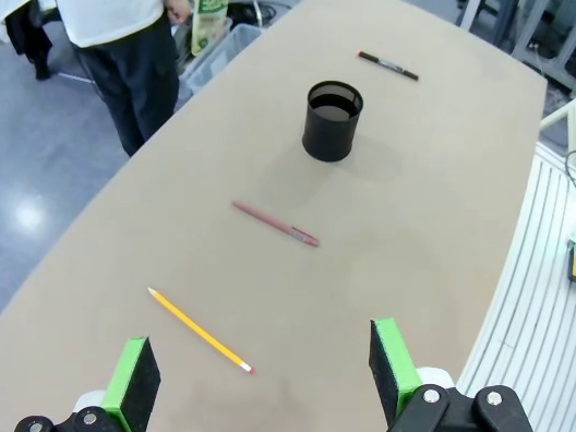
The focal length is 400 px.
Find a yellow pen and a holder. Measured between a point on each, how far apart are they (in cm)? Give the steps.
Yellow pen: at (199, 331), depth ~ 50.4 cm
Holder: at (332, 121), depth ~ 53.4 cm
Gap across the image ~ 33.6 cm
Depth gap = 53.4 - 50.4 = 3.0 cm
Distance = sqrt(gap across the image**2 + depth gap**2) = sqrt(33.6**2 + 3.0**2) = 33.7 cm
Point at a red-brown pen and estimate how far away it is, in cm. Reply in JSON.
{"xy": [276, 224], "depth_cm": 57.2}
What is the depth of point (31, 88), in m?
2.05
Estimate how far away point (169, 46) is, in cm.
108.2
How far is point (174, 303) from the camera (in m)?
0.53
